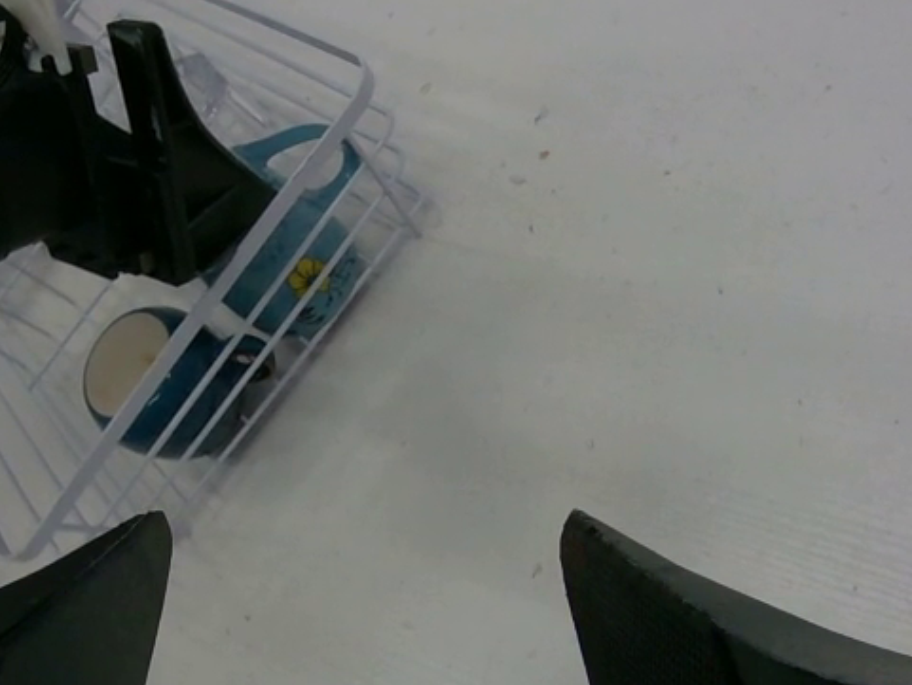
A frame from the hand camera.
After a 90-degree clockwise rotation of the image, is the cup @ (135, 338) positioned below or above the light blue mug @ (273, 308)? Above
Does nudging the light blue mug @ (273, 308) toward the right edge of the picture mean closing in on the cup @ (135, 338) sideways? No
